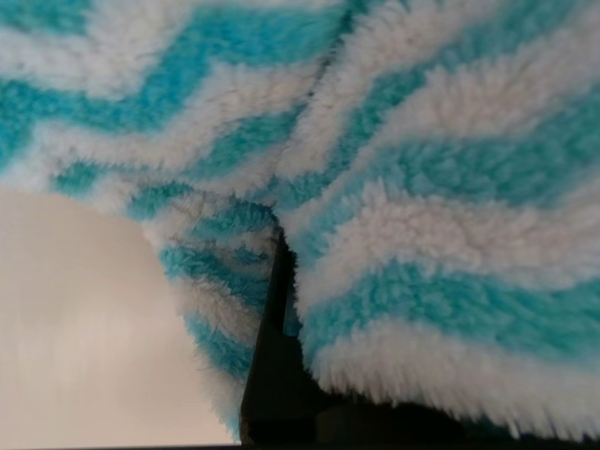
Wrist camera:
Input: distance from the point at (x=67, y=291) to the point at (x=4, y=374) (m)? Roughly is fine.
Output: 0.04
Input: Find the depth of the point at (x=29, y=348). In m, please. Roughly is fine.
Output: 0.12
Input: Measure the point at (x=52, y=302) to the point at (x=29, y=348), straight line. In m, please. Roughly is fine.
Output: 0.02
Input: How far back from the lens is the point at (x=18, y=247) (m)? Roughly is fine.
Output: 0.11
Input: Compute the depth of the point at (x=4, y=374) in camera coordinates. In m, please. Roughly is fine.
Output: 0.13
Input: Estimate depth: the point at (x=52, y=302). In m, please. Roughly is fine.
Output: 0.12
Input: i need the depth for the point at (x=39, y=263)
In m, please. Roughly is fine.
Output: 0.11
